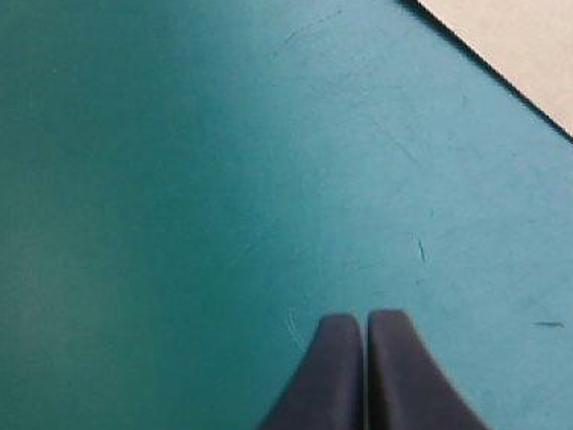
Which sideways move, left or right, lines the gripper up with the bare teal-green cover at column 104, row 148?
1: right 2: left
2
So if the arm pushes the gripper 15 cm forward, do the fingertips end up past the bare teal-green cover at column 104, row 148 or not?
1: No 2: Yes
1
